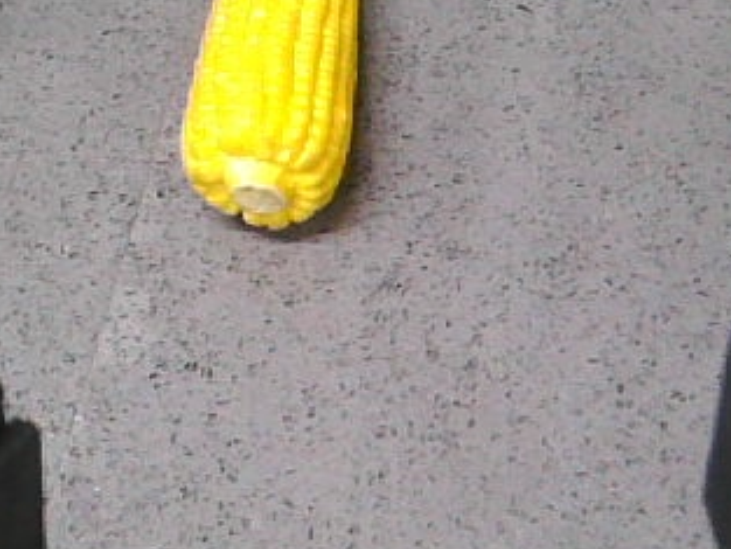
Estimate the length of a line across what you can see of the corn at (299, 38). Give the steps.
True size ≈ 5.2 cm
Endpoints: (206, 27), (361, 46)
Size in the image = √((361 − 206)² + (46 − 27)²) = 156 px
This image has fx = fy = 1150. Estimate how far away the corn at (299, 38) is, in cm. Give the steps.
Depth = focal length × true size ÷ size in the image = 1150 × 5.2 ÷ 156 = 38.3 cm
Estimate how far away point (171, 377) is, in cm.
33.2
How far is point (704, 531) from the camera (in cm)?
29.6
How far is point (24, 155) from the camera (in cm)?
39.1
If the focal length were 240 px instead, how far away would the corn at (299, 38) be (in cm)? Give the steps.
Depth = focal length × true size ÷ size in the image = 240 × 5.2 ÷ 156 = 8.0 cm
